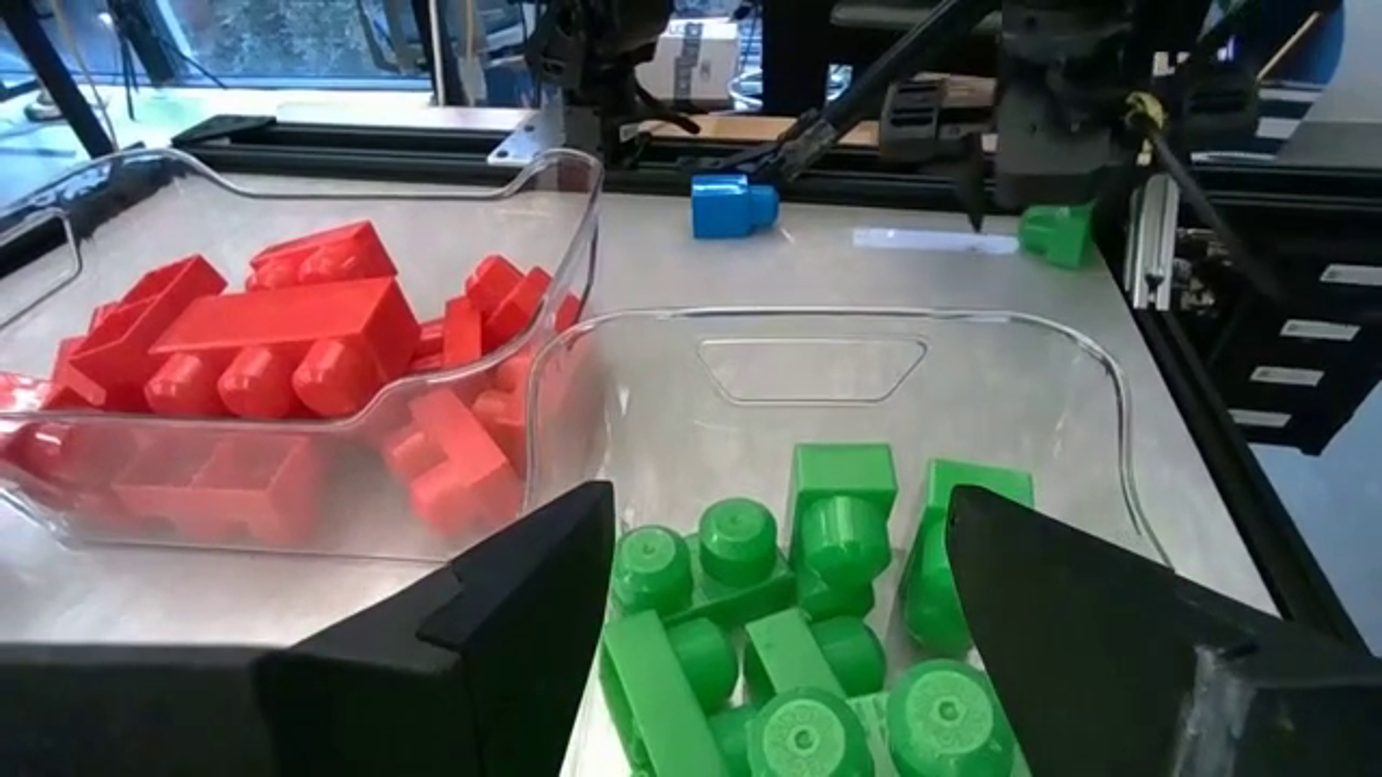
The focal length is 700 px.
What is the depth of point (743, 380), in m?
0.368
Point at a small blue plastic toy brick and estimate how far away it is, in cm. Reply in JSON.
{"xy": [730, 203], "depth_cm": 46.7}
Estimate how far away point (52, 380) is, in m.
0.281
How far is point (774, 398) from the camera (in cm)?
35.7
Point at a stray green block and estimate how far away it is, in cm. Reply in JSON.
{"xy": [1052, 229], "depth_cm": 44.1}
